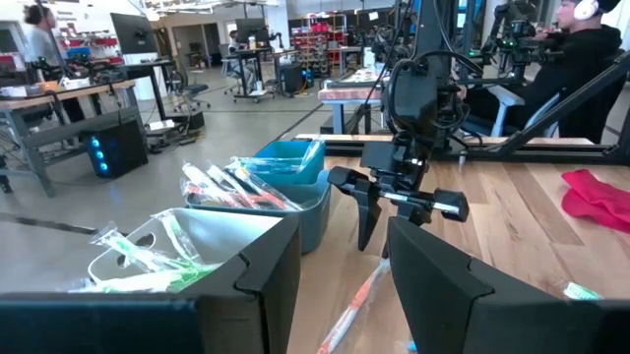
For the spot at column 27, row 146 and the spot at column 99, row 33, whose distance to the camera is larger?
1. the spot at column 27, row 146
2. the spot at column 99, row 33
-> 2.
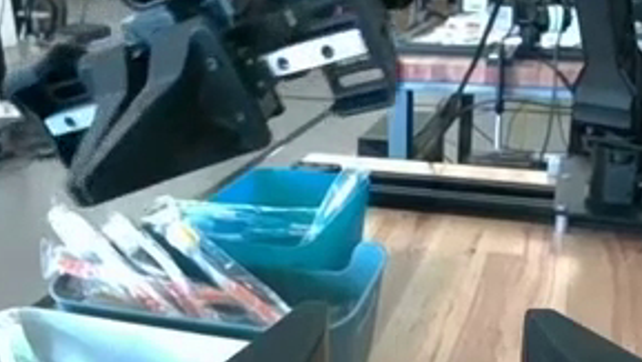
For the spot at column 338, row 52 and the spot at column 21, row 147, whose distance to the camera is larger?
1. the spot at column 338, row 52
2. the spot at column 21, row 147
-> 2.
